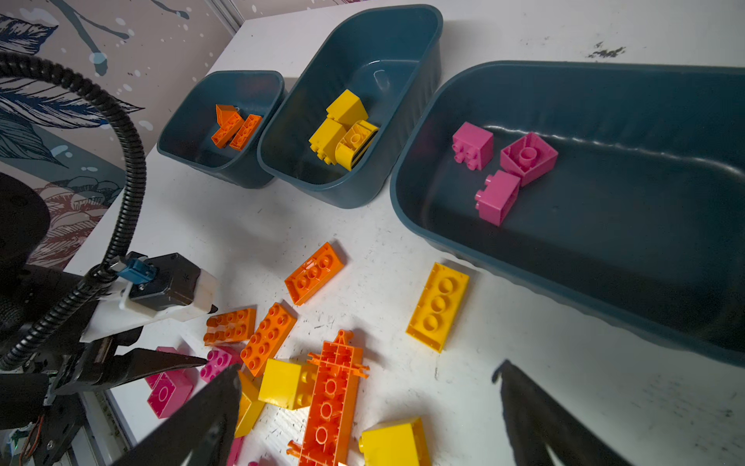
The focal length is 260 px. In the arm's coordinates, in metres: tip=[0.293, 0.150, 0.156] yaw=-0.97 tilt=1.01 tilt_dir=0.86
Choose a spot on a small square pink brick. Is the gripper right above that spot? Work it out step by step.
Small square pink brick: pixel (172, 390)
Where the gripper would land: (436, 377)
Error right in the picture: about -0.282 m
Error up in the picture: about -0.009 m
Picture right, in the arm's axes = (cos(yaw), sin(yaw)) = (cos(-0.97), sin(-0.97)) = (0.565, -0.825)
Picture up, in the arm's axes = (-sin(yaw), cos(yaw)) = (0.825, 0.565)
Move = error right * picture right + error up * picture up = -0.282 * (0.565, -0.825) + (-0.009) * (0.825, 0.565) = (-0.167, 0.228) m
Target = tip + move = (0.293, 0.150) + (-0.167, 0.228) = (0.126, 0.378) m
Distance to move = sqrt((-0.167)^2 + 0.228^2) = 0.283 m
Lined up (within 0.02 m)? 0.283 >= 0.02, so no
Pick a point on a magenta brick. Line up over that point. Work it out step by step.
Magenta brick: pixel (472, 138)
Where the gripper would land: (436, 377)
Error right in the picture: about 0.063 m
Error up in the picture: about 0.184 m
Picture right, in the arm's axes = (cos(yaw), sin(yaw)) = (cos(-0.97), sin(-0.97)) = (0.565, -0.825)
Picture up, in the arm's axes = (-sin(yaw), cos(yaw)) = (0.825, 0.565)
Move = error right * picture right + error up * picture up = 0.063 * (0.565, -0.825) + 0.184 * (0.825, 0.565) = (0.187, 0.052) m
Target = tip + move = (0.293, 0.150) + (0.187, 0.052) = (0.480, 0.202) m
Distance to move = sqrt(0.187^2 + 0.052^2) = 0.194 m
Lined up before moving (within 0.02 m)? 0.194 >= 0.02, so no
